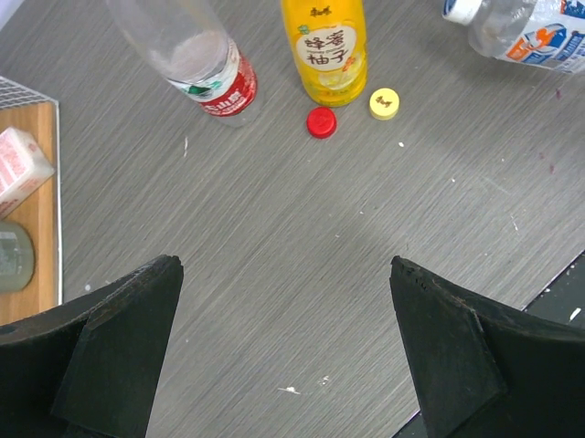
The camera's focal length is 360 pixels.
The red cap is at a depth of 0.370 meters.
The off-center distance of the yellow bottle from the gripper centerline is 0.028 meters to the right.
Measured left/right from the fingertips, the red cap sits 0.035 meters to the right.
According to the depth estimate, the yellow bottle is 0.249 meters from the camera.
